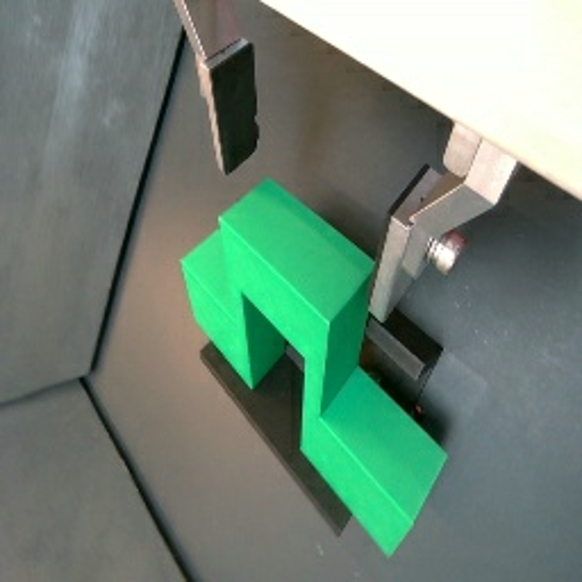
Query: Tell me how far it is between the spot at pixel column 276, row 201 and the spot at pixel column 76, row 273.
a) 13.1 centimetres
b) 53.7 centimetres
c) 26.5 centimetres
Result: c
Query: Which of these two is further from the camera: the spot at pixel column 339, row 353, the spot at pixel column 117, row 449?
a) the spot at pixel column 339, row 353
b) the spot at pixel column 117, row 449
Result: b
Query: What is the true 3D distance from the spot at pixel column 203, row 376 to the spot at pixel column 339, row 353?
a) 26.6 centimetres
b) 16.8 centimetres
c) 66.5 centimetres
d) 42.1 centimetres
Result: b
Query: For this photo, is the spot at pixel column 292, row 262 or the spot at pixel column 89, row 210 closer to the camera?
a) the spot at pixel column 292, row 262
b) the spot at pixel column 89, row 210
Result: a
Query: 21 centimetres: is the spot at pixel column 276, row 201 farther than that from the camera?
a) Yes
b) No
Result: b
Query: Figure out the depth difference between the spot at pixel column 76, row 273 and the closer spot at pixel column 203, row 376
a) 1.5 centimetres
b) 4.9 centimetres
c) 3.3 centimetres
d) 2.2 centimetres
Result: b
